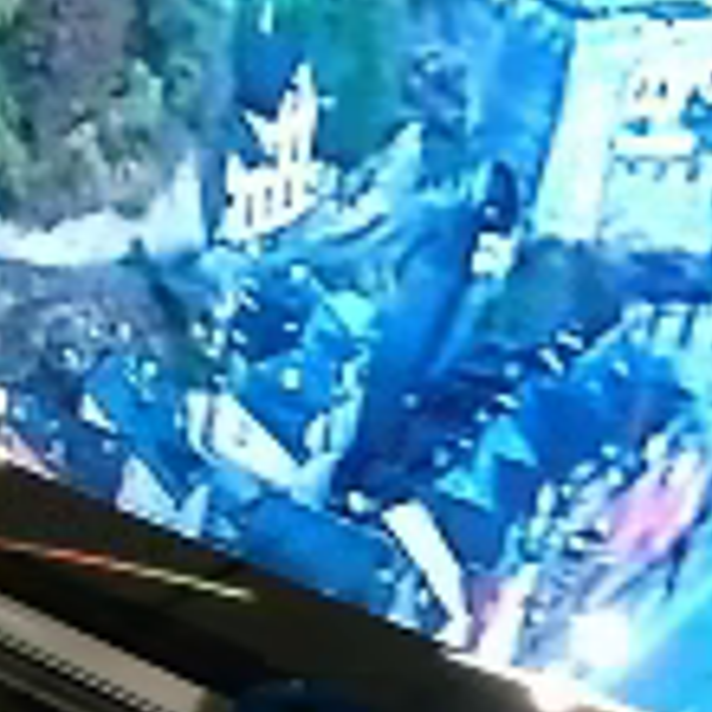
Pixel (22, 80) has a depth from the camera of 25.9 cm.
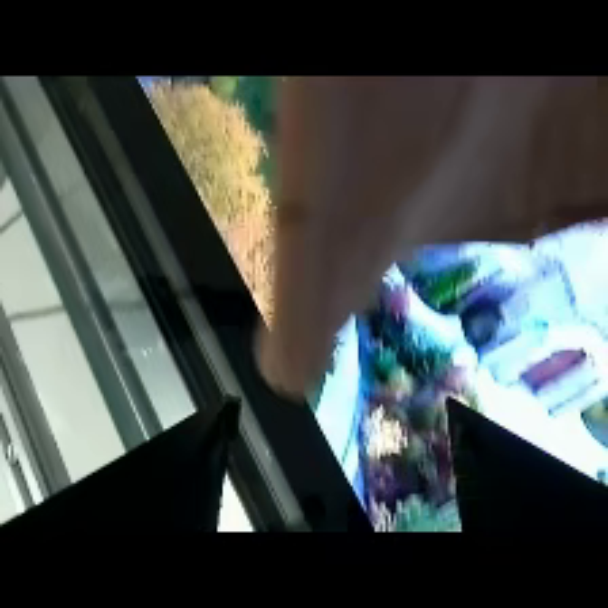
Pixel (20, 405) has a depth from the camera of 38.6 cm.
